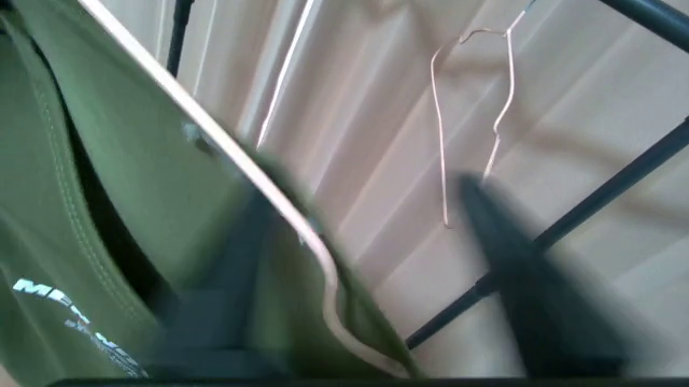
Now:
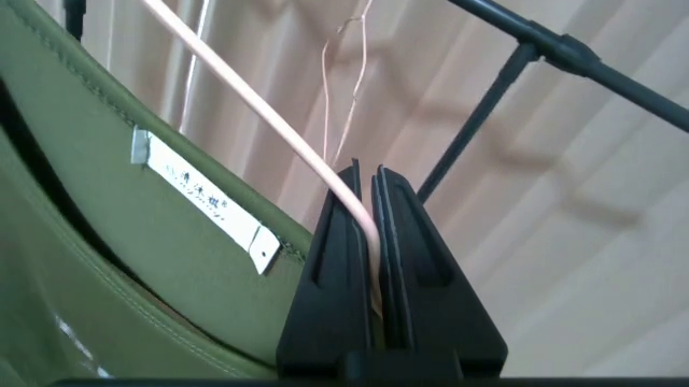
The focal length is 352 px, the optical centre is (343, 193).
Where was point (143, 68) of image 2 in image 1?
[237, 60]
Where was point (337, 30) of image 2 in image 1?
[458, 40]
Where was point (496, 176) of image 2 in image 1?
[615, 221]
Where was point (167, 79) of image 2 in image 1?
[259, 72]
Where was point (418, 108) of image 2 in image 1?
[531, 131]
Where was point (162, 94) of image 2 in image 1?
[251, 87]
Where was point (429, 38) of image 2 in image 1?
[565, 54]
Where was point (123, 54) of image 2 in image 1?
[220, 44]
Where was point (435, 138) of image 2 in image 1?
[547, 168]
